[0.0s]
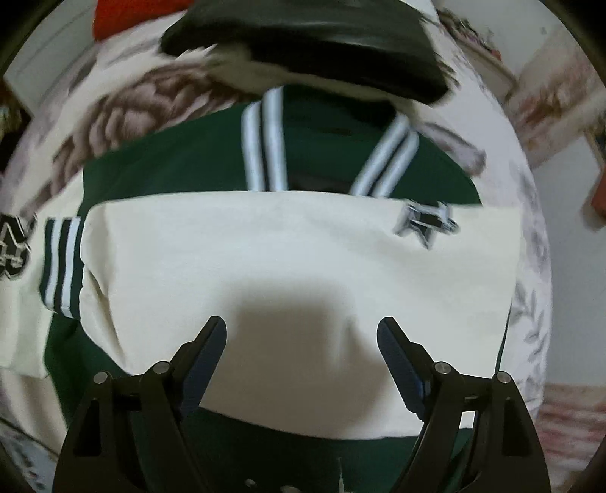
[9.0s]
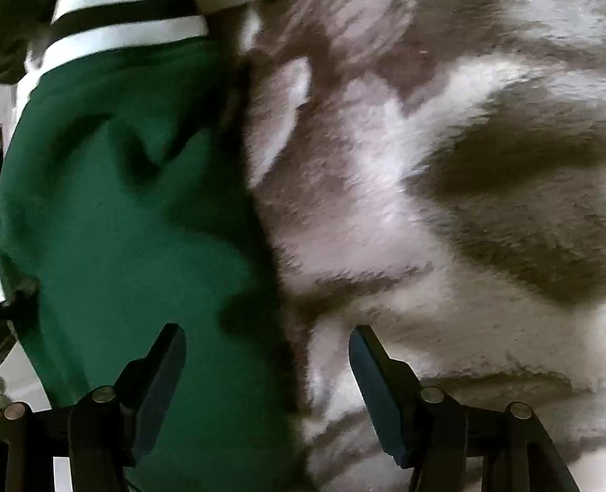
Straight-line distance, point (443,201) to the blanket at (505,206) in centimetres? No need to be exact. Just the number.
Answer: 3
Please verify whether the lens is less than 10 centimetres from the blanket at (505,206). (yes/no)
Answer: no
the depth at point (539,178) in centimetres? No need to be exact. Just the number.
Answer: 13
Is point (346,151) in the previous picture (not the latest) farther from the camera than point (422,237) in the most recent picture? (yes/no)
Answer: yes
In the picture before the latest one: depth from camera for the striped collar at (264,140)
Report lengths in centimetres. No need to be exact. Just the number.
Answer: 18
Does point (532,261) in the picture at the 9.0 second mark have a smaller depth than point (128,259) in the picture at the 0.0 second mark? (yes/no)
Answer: yes
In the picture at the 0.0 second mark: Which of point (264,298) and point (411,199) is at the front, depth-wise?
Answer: point (264,298)
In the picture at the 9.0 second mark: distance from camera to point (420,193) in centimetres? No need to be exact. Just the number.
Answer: 16
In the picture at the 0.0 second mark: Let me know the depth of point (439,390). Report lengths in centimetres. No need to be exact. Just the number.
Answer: 6
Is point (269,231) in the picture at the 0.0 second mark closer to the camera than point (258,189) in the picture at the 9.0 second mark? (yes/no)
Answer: yes
